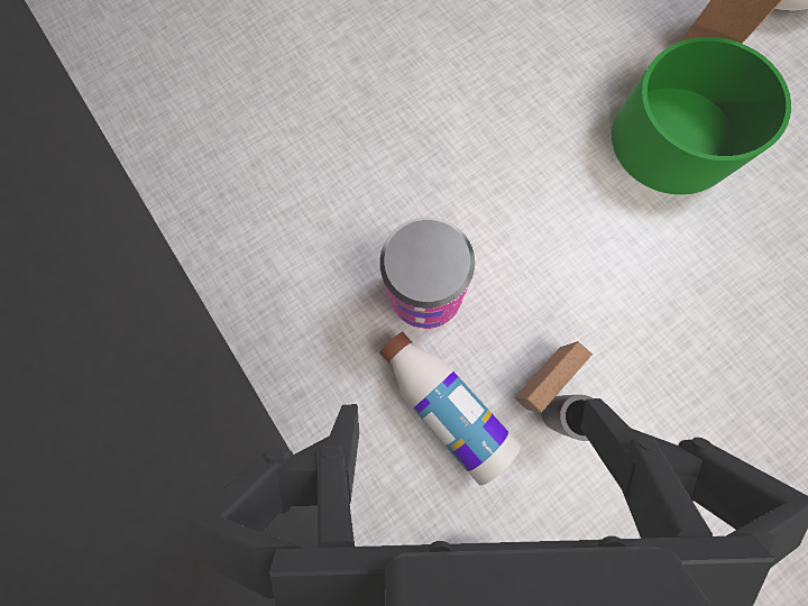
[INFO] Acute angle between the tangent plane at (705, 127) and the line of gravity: 90 deg
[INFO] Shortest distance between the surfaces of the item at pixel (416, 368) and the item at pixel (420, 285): 0.011 metres
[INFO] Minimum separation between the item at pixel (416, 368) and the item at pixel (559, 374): 0.028 metres
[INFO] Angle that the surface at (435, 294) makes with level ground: 1 deg
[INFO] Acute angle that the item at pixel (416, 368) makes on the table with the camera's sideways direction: 48 deg
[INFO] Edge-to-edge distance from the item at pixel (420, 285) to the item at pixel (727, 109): 0.217 metres
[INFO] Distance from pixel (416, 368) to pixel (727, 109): 0.437 metres
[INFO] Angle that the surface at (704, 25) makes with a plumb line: 0 deg
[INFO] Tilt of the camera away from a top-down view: 13 deg
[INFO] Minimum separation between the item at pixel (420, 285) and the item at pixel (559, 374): 0.095 metres
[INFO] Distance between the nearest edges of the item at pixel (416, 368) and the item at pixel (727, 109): 0.285 metres
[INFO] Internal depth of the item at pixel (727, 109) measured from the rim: 0.061 metres
